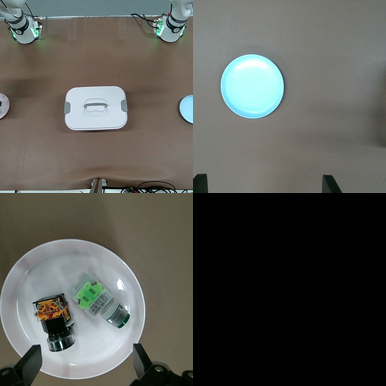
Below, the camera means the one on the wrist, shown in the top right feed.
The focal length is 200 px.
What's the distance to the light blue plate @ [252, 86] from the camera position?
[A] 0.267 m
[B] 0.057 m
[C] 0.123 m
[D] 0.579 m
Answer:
D
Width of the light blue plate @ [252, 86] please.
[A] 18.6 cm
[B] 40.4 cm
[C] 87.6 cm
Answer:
A
